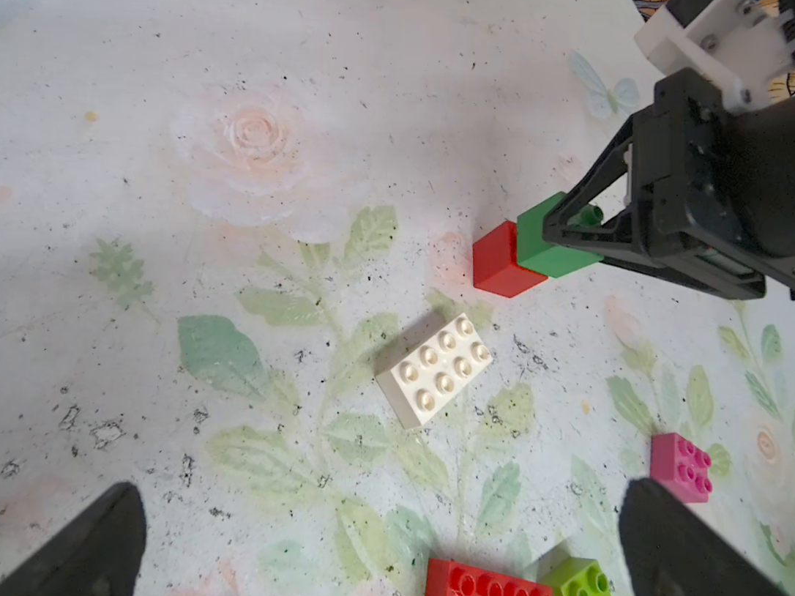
Identify whether the white brick at pixel (432,367) is left or right of the gripper in the image.
Answer: right
In the direction the fingers point, how far is the white brick at pixel (432,367) ahead of the jaws? Measure in cm. Roughly is fine. Say it as you would aloud.
Answer: fifteen centimetres
Looking at the gripper, is the small red brick at pixel (504,261) off to its left or its right?
Answer: right
